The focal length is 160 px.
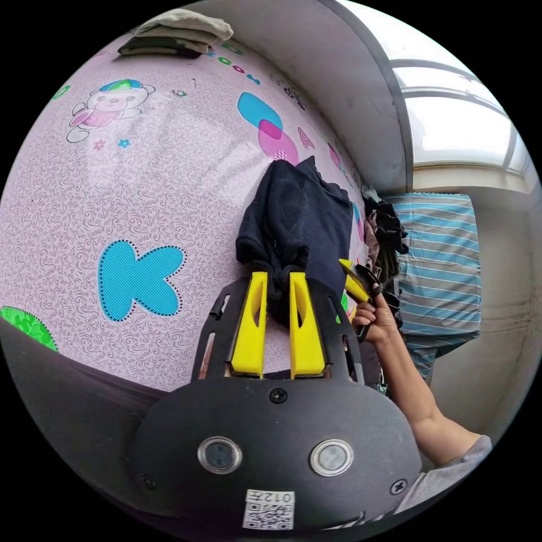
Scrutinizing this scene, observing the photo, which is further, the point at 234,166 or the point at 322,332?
the point at 234,166

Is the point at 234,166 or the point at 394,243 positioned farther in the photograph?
the point at 394,243

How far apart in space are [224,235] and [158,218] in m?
0.094

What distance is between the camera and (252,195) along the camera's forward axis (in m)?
0.255

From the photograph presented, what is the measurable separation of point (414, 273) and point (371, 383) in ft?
3.710

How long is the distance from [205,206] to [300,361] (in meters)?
0.213

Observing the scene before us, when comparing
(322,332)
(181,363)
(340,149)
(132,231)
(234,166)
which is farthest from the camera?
(340,149)

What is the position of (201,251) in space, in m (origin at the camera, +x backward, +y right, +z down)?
(-0.192, -0.093, -0.031)

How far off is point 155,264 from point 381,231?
115.8 cm

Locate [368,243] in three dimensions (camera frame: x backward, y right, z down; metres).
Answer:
(-0.928, 0.637, -0.212)

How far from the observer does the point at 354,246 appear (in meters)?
0.720

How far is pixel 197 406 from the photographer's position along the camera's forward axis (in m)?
0.041

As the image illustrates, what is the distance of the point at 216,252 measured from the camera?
209 millimetres

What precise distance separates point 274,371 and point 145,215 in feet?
1.053

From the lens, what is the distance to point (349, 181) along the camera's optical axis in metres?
0.792

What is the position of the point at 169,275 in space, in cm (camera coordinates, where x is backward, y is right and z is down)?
(-16.2, -12.0, 0.0)

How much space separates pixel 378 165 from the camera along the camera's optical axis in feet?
3.085

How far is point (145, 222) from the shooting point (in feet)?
0.454

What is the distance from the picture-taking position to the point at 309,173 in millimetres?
347

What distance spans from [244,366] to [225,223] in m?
0.202

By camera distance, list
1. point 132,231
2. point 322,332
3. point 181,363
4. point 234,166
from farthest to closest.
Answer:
point 234,166
point 181,363
point 132,231
point 322,332

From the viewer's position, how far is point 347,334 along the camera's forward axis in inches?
2.94

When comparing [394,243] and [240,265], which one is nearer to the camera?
[240,265]
